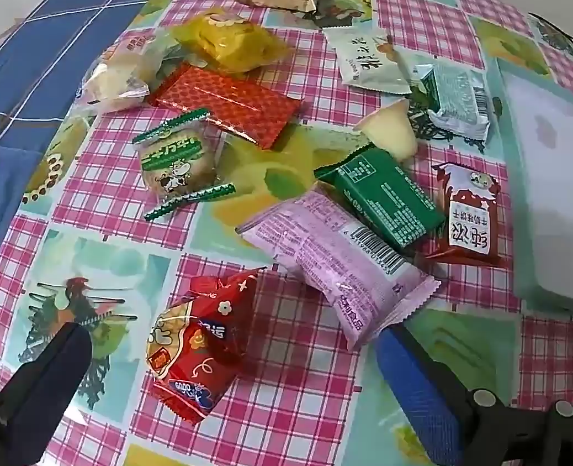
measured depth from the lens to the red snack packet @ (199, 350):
5.5 in
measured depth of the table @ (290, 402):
6.9 in
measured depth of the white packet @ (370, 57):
10.3 in
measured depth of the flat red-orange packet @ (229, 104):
9.8 in
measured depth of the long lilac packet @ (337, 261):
6.7 in
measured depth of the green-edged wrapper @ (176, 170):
8.5 in
